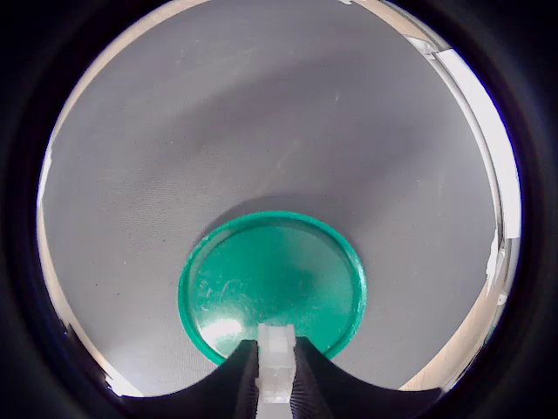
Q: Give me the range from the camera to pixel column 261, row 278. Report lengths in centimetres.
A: around 10 cm
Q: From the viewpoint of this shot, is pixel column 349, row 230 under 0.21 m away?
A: yes
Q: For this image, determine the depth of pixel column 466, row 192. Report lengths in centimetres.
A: around 13 cm
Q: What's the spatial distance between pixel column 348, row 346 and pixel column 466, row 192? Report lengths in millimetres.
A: around 139 mm
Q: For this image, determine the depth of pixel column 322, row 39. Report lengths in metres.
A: around 0.11 m
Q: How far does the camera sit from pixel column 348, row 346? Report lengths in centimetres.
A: around 11 cm
